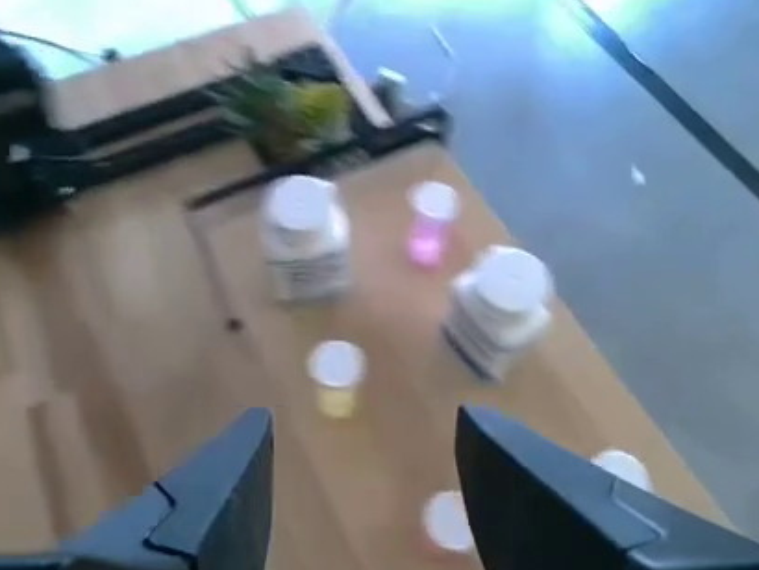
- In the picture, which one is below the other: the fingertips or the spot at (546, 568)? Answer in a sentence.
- The spot at (546, 568) appears below the fingertips in the picture.
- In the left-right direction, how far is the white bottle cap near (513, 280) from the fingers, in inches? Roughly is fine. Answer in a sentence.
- In the left-right direction, the white bottle cap near (513, 280) is displaced from the claw by 4 in right.
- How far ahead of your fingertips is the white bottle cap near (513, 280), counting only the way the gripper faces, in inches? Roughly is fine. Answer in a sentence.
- Along the tool axis, the white bottle cap near (513, 280) sits beyond the tool tip by 8 in.
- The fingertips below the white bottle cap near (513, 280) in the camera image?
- Yes.
